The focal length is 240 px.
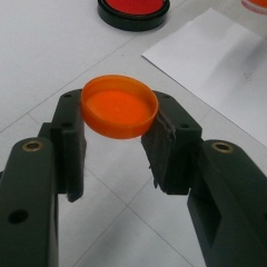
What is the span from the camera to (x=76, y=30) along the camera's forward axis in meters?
0.21

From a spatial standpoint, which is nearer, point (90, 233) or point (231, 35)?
point (90, 233)

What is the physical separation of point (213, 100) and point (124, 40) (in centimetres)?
9.3

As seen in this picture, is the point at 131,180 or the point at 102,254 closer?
the point at 102,254

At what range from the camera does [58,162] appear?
81 mm

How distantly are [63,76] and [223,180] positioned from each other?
152mm

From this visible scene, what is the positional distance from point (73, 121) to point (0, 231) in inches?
1.70

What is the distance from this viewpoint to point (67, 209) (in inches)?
5.22

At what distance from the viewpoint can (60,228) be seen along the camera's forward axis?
4.95 inches

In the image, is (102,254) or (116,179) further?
(116,179)

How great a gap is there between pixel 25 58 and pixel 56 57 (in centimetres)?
2.5

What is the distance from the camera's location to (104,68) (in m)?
0.20

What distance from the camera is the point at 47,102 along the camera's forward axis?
0.552 ft

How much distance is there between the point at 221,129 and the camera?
18.0 centimetres

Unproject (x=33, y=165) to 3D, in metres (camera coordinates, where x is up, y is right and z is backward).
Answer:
(-0.009, -0.028, -0.065)

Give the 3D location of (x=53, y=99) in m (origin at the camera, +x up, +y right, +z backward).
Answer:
(0.025, -0.059, -0.171)

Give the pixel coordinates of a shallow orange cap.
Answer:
(119,106)

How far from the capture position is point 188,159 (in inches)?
3.47
